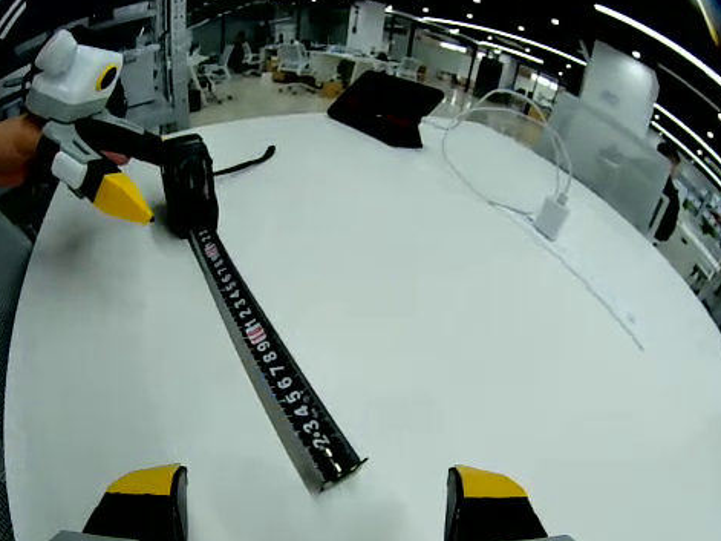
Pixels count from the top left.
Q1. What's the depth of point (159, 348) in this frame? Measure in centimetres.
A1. Roughly 17.7 centimetres.

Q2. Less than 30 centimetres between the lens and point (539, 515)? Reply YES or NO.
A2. YES

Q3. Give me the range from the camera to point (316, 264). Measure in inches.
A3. I'd say 10.4 inches.

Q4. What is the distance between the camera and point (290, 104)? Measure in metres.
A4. It's 3.248 metres away.

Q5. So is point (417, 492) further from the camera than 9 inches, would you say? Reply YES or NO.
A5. NO

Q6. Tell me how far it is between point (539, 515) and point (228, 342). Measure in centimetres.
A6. Roughly 23.3 centimetres.

